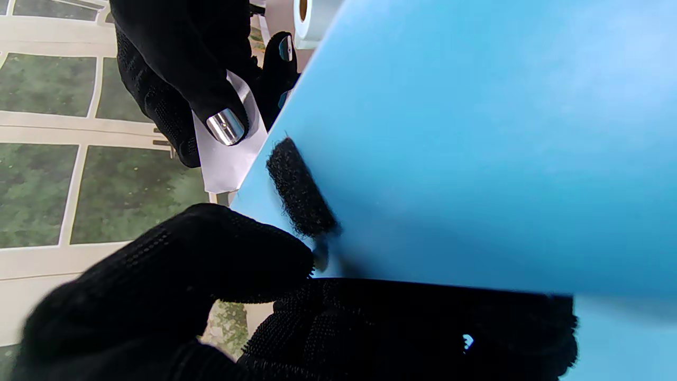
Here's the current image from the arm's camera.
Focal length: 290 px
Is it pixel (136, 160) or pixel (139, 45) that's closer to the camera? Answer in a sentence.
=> Pixel (139, 45) is nearer.
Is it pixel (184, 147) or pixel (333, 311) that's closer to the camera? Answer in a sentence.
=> Pixel (333, 311) is nearer.
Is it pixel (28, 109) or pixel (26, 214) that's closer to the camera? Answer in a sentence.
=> Pixel (26, 214) is nearer.
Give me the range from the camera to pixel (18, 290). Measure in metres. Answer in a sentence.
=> It's roughly 0.367 metres from the lens.
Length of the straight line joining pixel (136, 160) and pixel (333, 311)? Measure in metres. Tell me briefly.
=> Around 0.584 metres.
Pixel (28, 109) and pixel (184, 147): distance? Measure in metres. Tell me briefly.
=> Estimated: 0.586 metres.
